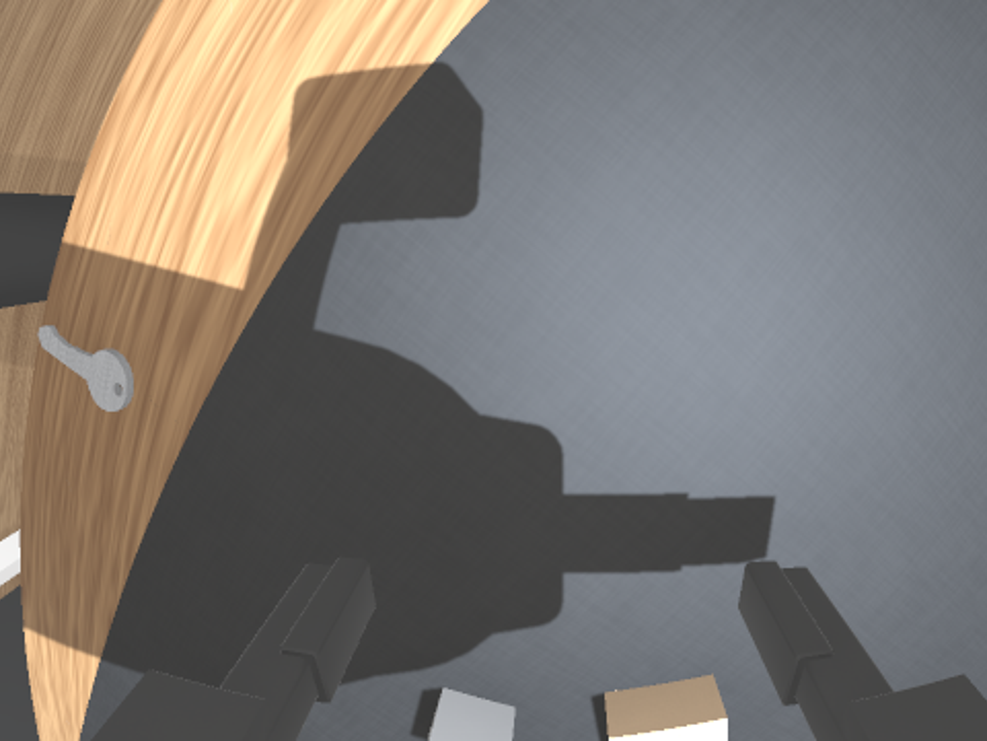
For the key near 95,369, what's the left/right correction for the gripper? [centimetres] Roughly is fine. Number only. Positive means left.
14
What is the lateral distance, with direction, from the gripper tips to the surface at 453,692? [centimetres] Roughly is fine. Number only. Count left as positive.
3
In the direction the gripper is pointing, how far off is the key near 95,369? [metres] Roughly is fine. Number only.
0.03
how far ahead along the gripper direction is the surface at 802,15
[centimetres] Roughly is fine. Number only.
3
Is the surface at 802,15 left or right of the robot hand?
right
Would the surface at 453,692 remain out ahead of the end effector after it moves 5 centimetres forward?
No
